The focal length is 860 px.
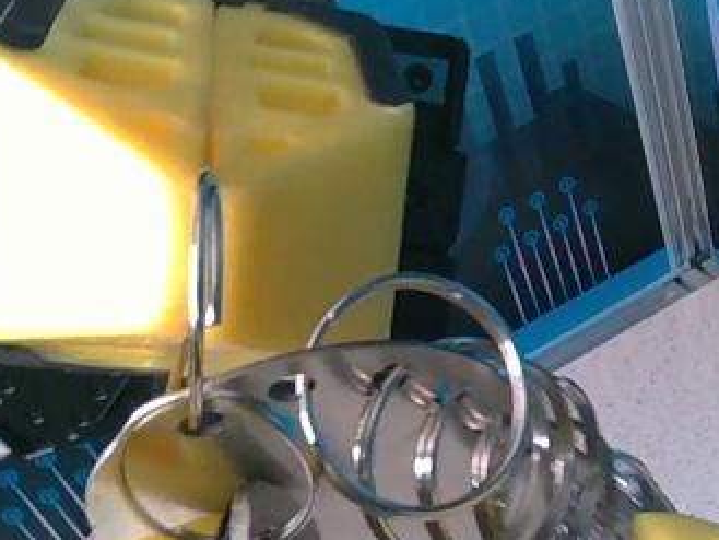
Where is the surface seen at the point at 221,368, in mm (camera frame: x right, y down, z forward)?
(-13, 10, 86)

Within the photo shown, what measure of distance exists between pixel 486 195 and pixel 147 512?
2.598ft

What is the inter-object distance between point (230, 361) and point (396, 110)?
3.9 centimetres

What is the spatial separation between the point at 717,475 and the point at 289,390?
689 mm

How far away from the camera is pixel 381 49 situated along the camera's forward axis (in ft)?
0.41

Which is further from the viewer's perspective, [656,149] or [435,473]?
[656,149]

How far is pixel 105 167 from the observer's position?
0.09m

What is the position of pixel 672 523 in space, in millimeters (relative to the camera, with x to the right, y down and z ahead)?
(31, 25, 84)

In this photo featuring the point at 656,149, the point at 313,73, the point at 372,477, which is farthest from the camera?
the point at 656,149

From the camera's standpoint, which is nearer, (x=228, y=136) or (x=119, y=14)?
(x=228, y=136)

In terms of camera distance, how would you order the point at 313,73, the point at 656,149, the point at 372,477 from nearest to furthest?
1. the point at 372,477
2. the point at 313,73
3. the point at 656,149

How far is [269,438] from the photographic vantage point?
0.276ft

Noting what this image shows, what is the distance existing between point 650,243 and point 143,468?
932 mm

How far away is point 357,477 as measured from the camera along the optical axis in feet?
0.28

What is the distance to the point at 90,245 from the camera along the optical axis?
0.09 m

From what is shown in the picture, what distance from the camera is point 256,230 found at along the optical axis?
0.272 ft

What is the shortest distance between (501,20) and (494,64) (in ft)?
0.14

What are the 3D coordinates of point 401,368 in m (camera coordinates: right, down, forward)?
(0.004, 0.010, 0.087)

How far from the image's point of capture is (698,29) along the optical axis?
2.522 ft

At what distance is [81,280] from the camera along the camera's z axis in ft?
0.29

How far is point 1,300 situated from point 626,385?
0.77m

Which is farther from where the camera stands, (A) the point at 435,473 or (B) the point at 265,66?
(B) the point at 265,66

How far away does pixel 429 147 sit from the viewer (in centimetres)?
16.9
